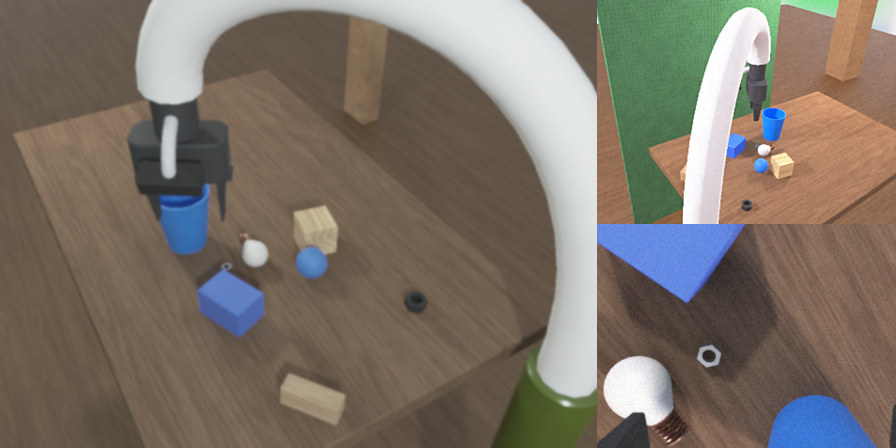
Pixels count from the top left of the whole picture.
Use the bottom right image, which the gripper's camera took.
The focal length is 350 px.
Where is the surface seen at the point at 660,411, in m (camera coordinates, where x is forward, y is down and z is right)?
(0.202, 0.042, -0.048)

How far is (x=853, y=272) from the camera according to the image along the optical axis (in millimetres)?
199

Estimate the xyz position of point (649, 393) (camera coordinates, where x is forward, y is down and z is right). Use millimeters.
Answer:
(194, 31, -51)

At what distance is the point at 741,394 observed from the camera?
22.7cm

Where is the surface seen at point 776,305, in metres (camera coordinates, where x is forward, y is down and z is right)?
(0.208, -0.018, 0.018)

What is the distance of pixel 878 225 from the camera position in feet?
0.624

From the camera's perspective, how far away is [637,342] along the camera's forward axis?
22.0 cm

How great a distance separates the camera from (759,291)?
0.206 metres

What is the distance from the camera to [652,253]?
162 millimetres

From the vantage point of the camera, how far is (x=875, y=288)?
0.201 meters

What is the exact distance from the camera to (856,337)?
210 mm

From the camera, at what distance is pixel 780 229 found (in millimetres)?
195
